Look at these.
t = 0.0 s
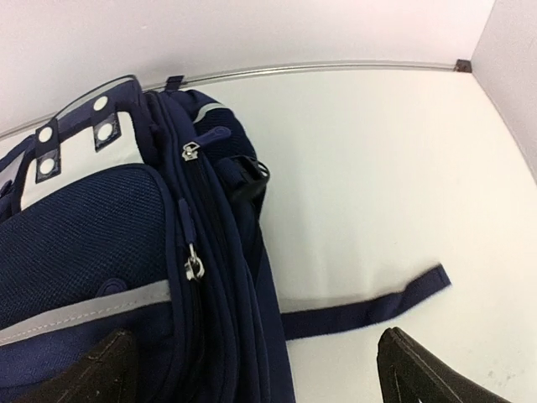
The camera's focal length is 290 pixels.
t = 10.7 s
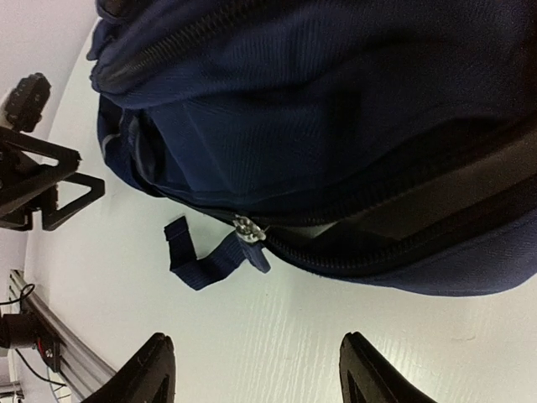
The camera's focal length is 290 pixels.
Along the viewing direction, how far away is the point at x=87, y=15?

53.8 centimeters

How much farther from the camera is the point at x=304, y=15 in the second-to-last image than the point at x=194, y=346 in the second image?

11.0 centimeters

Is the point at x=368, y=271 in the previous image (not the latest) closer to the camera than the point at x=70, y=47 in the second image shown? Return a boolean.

true

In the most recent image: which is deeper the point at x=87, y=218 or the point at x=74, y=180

the point at x=87, y=218

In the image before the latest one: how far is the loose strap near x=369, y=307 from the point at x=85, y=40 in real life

50.4 centimeters

